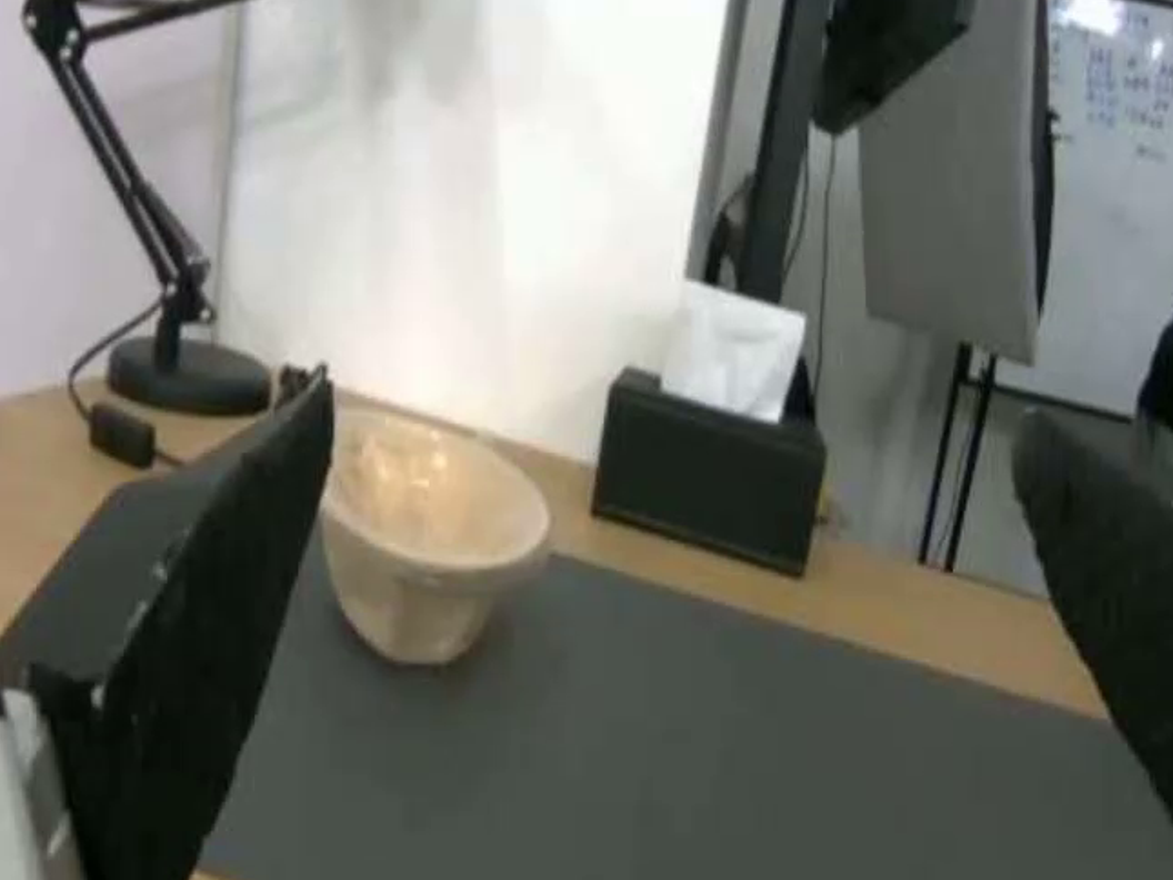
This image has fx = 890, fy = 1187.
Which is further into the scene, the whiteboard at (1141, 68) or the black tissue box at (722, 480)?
the whiteboard
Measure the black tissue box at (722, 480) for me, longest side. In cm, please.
19.0 cm
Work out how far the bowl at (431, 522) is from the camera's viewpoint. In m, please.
0.585 m
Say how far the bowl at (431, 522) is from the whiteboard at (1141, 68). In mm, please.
2573 mm
